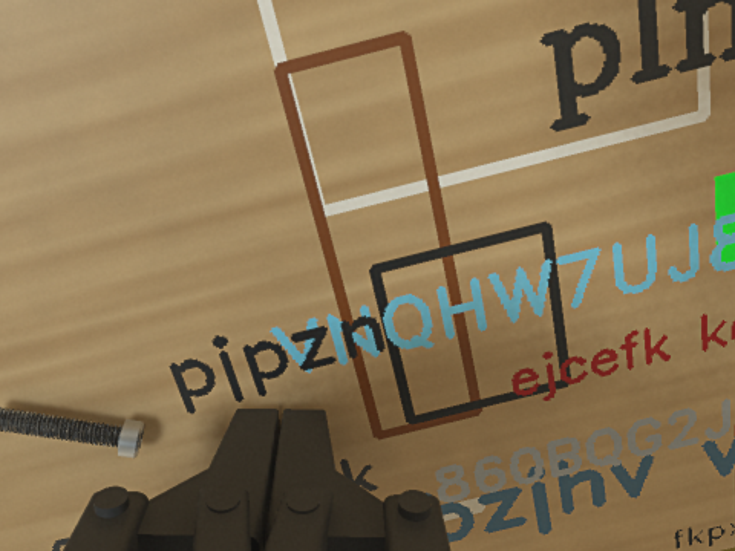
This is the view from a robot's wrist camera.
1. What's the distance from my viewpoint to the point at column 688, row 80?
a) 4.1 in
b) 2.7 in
a) 4.1 in
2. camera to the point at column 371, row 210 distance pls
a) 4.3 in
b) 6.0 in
a) 4.3 in
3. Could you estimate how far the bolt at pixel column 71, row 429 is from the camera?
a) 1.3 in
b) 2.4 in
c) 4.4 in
c) 4.4 in
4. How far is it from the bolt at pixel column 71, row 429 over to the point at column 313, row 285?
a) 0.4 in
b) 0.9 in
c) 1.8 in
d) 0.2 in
c) 1.8 in
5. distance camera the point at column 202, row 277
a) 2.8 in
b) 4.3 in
b) 4.3 in
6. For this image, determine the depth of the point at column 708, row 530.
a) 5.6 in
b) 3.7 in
a) 5.6 in
